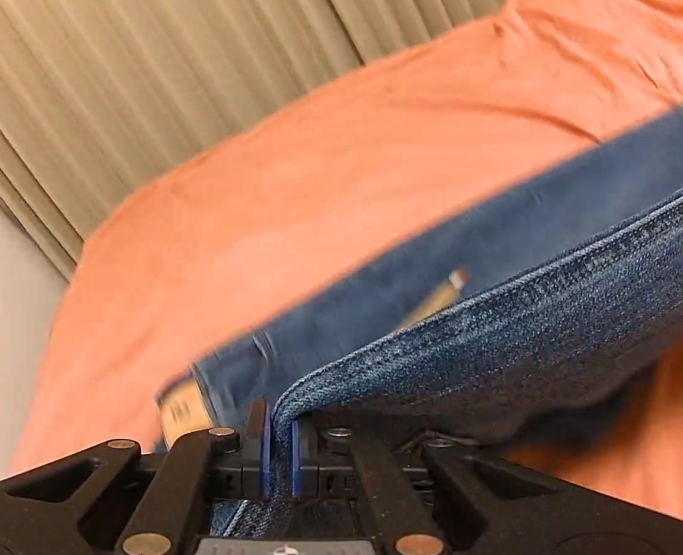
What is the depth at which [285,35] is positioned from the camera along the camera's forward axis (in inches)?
57.72

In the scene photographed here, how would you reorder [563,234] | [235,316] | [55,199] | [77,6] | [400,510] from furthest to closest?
1. [55,199]
2. [77,6]
3. [235,316]
4. [563,234]
5. [400,510]

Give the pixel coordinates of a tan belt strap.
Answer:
[432,302]

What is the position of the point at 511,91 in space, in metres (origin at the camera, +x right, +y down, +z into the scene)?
(0.272, -0.290, 0.653)

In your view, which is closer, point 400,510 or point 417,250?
point 400,510

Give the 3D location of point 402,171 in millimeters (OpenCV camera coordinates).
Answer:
(80, -137, 589)

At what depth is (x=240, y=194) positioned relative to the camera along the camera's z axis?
28.78 inches

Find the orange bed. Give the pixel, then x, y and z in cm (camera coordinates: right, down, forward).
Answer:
(345, 184), at (0.7, -12.6, 61.9)

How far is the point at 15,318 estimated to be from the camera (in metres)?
1.258

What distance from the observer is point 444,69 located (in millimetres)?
822

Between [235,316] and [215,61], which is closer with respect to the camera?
[235,316]

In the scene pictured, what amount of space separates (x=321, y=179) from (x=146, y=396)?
1.260 ft

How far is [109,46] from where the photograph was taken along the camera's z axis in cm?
131.7

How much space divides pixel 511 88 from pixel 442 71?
0.201 metres

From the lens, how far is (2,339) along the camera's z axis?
115.3cm

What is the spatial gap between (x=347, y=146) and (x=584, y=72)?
417mm

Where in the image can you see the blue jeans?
(563, 314)

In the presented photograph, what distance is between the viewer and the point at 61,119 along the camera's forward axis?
1.386 m

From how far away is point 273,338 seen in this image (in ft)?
1.324

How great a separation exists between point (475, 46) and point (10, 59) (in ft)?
4.963
